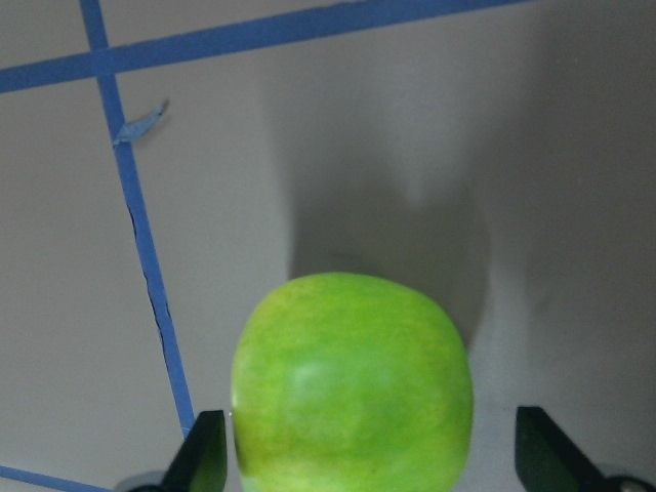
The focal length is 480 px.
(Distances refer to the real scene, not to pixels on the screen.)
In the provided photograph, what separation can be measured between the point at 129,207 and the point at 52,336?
0.104m

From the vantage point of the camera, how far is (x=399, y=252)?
18.7 cm

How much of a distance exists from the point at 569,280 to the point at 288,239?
0.108 m

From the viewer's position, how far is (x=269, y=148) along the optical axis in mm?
186

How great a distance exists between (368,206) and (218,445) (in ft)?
0.320

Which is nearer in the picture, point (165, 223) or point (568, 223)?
point (568, 223)

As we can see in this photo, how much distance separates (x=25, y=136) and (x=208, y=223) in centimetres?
9.8

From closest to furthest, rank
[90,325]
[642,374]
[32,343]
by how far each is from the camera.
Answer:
[642,374]
[90,325]
[32,343]

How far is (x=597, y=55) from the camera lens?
0.145 meters

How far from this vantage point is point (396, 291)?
16.1 cm

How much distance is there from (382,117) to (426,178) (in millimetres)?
27

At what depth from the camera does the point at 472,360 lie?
0.195 m

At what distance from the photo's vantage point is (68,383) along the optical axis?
0.901 feet

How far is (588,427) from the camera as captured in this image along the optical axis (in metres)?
0.190

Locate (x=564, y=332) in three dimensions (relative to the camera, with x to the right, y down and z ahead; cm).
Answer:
(8.5, 3.3, 18.0)

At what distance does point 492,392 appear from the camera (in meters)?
0.198

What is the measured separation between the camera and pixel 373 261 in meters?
0.191

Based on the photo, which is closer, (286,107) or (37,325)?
(286,107)

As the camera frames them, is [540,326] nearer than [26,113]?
Yes

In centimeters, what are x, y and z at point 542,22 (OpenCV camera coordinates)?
(6.3, -6.8, 14.6)

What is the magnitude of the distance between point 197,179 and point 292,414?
4.28 inches

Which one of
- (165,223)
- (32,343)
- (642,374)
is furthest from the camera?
(32,343)

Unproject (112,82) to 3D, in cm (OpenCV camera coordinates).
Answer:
(-9.2, -6.7, 19.7)
